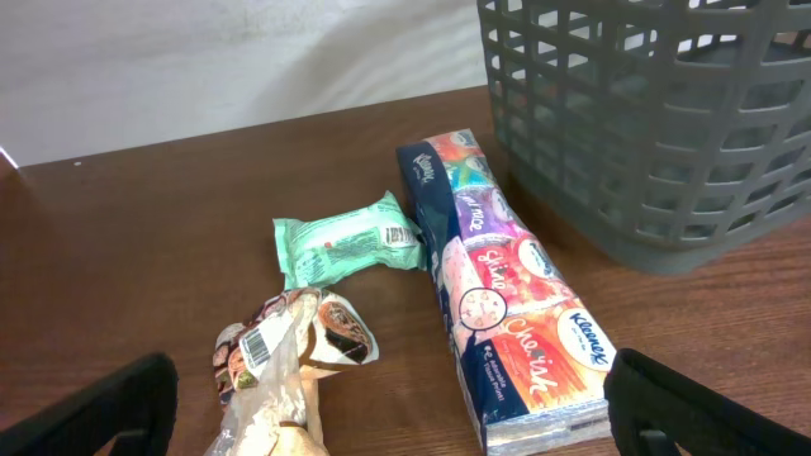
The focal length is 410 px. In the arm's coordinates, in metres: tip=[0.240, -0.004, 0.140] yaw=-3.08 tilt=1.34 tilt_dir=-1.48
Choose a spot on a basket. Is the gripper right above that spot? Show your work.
Basket: pixel (651, 89)
Where the gripper would land: below the picture
Offset right in the picture ~ 0.123 m
Offset up in the picture ~ 0.148 m
Picture right, in the arm's axes = (cos(yaw), sin(yaw)) = (cos(-3.08), sin(-3.08)) = (-0.998, -0.062)
Picture up, in the arm's axes = (-sin(yaw), cos(yaw)) = (0.062, -0.998)
Move = offset right * picture right + offset up * picture up = 0.123 * (-0.998, -0.062) + 0.148 * (0.062, -0.998) = (-0.114, -0.155) m
Goal = tip + move = (0.240, -0.004) + (-0.114, -0.155) = (0.126, -0.159) m
Length of the move = sqrt((-0.114)**2 + (-0.155)**2) = 0.192 m
Lined up (within 0.02 m)? 0.192 >= 0.02, so no
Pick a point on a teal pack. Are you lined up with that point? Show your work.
Teal pack: pixel (333, 246)
Where the gripper would land: below the picture
Offset right in the picture ~ -0.071 m
Offset up in the picture ~ 0.183 m
Picture right, in the arm's axes = (cos(yaw), sin(yaw)) = (cos(-3.08), sin(-3.08)) = (-0.998, -0.062)
Picture up, in the arm's axes = (-sin(yaw), cos(yaw)) = (0.062, -0.998)
Move = offset right * picture right + offset up * picture up = -0.071 * (-0.998, -0.062) + 0.183 * (0.062, -0.998) = (0.082, -0.178) m
Goal = tip + move = (0.240, -0.004) + (0.082, -0.178) = (0.322, -0.182) m
Length of the move = sqrt(0.082**2 + (-0.178)**2) = 0.196 m
Lined up (within 0.02 m)? 0.196 >= 0.02, so no
